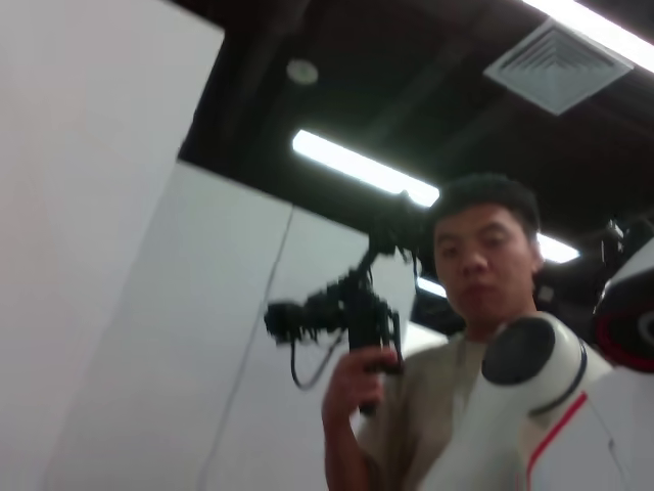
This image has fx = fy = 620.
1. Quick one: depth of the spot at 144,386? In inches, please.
roughly 48.0 inches
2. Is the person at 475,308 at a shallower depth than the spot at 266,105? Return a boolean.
true
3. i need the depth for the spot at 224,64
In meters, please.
roughly 3.151 meters
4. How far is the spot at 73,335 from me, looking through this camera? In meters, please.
roughly 0.751 meters
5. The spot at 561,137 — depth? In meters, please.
roughly 3.323 meters
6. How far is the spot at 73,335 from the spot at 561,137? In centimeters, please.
roughly 309.3 centimeters
